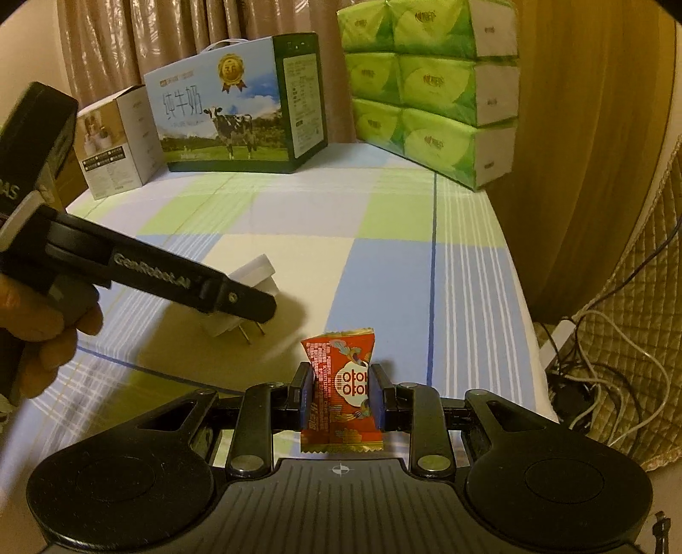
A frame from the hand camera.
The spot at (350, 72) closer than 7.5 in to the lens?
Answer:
Nope
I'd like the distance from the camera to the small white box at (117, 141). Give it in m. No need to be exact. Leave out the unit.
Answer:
0.41
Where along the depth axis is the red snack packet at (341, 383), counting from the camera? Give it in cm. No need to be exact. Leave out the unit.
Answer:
14
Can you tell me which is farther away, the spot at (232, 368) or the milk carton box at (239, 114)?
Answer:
milk carton box at (239, 114)
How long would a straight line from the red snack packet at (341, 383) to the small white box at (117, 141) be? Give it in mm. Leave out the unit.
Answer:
568
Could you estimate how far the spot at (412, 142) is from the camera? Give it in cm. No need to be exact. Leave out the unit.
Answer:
40
